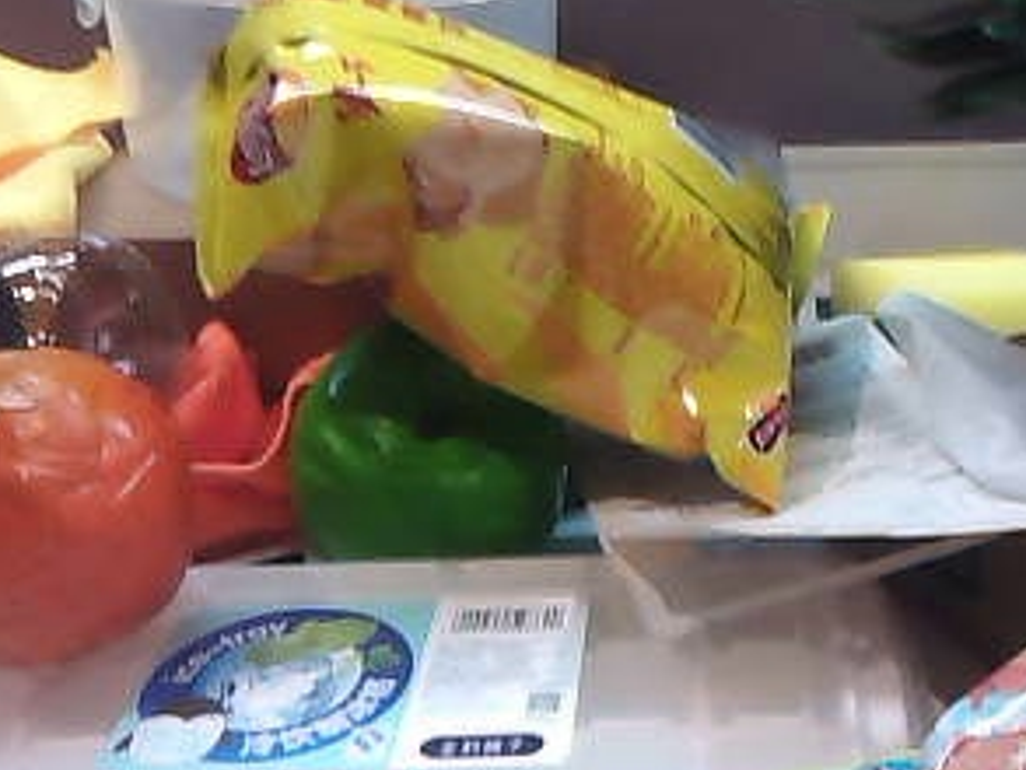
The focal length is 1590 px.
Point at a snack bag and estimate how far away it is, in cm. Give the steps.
Pixel: (558, 229)
Edges: (206, 106), (789, 328)
Size in pixels = sqrt((789 - 206)^2 + (328 - 106)^2) = 624 px
Real size ≈ 15.5 cm
Distance from the camera = focal length * real size / size in pixels = 1590 * 15.5 / 624 = 39.5 cm
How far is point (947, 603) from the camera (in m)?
0.44
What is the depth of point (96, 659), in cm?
38.9
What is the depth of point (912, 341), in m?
0.45
